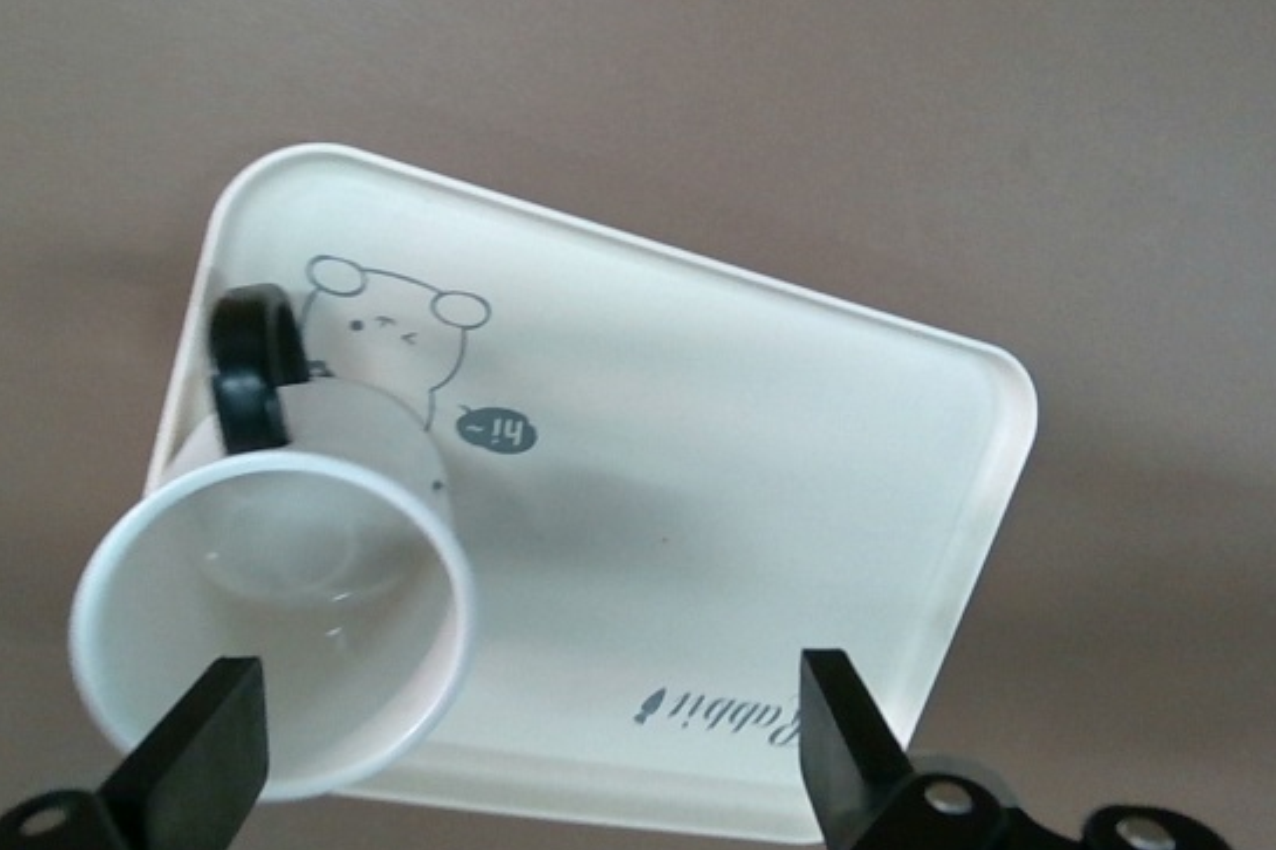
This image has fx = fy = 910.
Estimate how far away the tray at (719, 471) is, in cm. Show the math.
Actual size ≈ 22.7 cm
Opposite edges: (472, 809), (648, 241)
Apparent size = √((648 - 472)² + (809 - 241)²) = 595 px
Depth = focal length × actual size / apparent size = 910 × 22.7 / 595 = 34.7 cm
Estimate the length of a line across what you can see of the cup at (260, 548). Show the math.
Actual size ≈ 8.8 cm
Opposite edges: (147, 492), (470, 653)
Apparent size = √((470 - 147)² + (653 - 492)²) = 361 px
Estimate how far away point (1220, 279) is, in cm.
36.9
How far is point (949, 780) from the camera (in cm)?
10.7
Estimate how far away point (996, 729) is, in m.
0.399
